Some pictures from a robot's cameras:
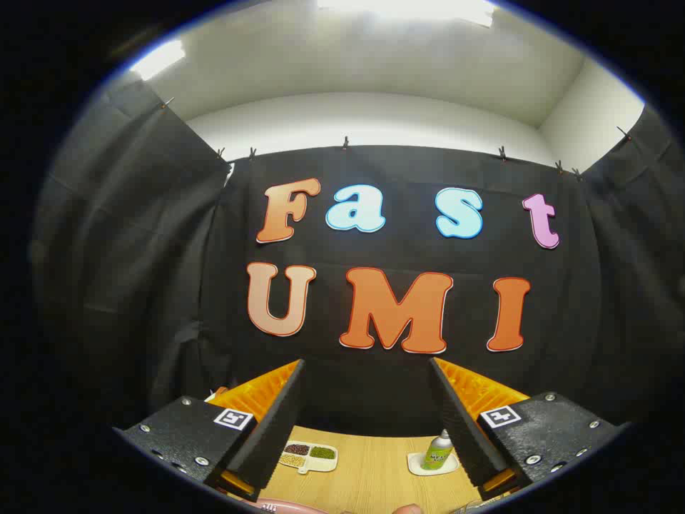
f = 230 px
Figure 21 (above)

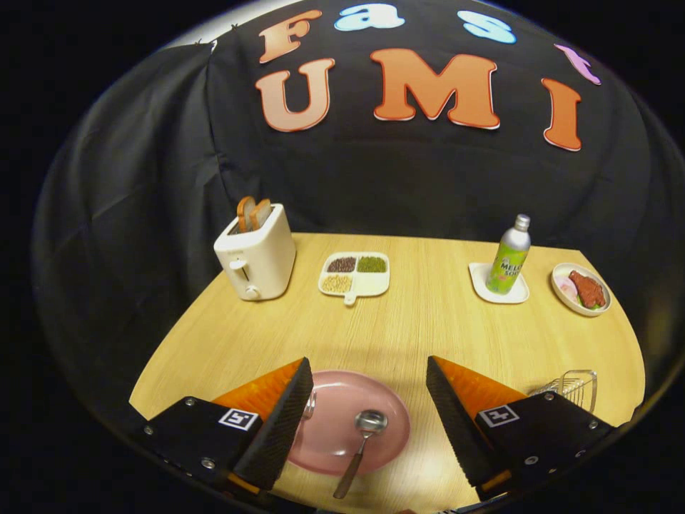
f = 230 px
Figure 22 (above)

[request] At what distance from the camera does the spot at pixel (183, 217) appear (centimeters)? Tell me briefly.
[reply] The spot at pixel (183, 217) sits about 71.5 centimetres away.
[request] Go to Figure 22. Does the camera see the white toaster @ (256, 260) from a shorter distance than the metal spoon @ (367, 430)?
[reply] no
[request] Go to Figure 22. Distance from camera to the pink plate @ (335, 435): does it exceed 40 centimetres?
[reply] no
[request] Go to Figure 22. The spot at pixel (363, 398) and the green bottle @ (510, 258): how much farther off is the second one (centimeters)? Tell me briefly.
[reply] 9.2 centimetres farther.
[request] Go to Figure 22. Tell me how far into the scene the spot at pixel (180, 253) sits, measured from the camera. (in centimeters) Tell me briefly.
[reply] It's about 75.9 centimetres away.
